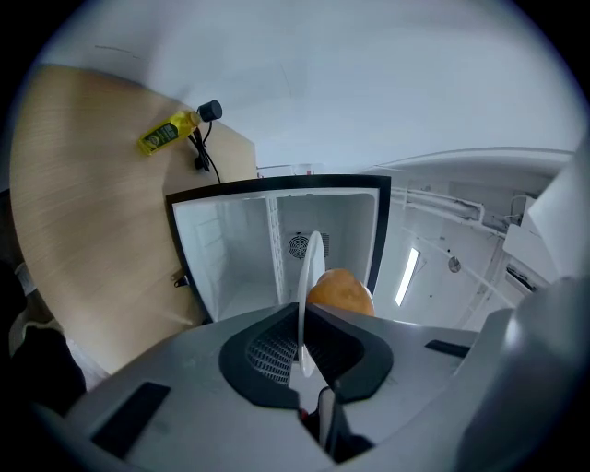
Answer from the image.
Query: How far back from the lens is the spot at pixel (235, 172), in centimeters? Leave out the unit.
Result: 57.4
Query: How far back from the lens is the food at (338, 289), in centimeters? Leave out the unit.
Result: 11.0
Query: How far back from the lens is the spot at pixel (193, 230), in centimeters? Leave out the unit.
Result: 30.3
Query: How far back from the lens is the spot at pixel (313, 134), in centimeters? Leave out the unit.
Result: 67.7
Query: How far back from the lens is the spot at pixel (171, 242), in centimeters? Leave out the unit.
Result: 27.8
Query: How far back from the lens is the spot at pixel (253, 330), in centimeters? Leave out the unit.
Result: 6.3
